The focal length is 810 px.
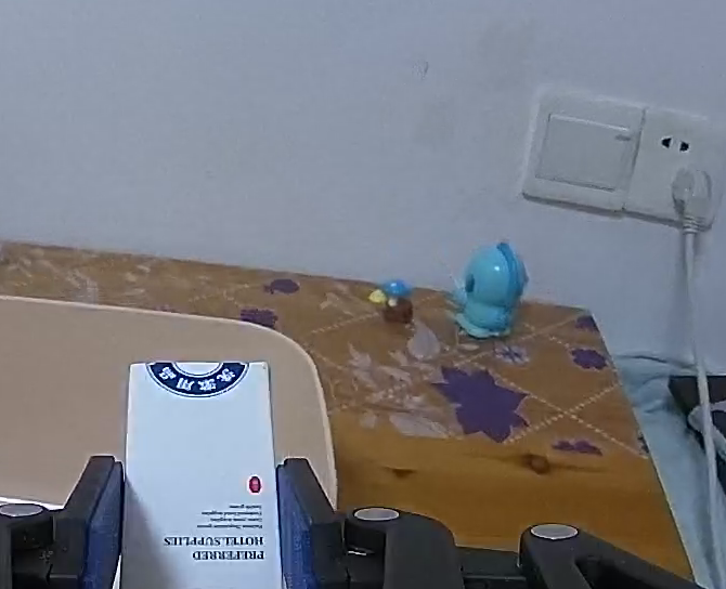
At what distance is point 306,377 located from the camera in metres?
0.32

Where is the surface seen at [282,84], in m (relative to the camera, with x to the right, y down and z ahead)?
(-0.057, -0.156, 0.585)

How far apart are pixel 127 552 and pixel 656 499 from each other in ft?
1.33

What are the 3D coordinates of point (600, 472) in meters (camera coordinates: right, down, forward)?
(0.149, 0.107, 0.476)

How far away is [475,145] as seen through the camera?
0.61 metres

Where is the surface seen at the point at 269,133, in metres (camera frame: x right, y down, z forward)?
(-0.069, -0.122, 0.602)

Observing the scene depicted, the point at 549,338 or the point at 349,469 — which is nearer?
the point at 349,469

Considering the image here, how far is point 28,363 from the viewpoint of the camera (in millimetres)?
343

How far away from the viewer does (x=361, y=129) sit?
1.976 ft

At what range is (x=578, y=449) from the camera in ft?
1.62

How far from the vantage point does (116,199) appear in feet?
2.05

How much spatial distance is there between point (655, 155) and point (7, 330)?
49.5cm

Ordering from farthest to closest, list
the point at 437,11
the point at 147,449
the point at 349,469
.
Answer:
the point at 437,11, the point at 349,469, the point at 147,449

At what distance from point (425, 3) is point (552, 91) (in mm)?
116

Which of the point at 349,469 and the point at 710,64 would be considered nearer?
the point at 349,469

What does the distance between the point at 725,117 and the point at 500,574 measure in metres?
0.60

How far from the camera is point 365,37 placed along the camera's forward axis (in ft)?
1.87

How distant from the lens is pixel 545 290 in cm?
66.6

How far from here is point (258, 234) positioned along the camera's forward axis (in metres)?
0.64

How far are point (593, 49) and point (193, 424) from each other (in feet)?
1.72

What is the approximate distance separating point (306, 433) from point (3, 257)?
0.41 m

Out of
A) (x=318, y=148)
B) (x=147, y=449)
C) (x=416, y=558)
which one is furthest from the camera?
(x=318, y=148)

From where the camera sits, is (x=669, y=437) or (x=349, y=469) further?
(x=669, y=437)
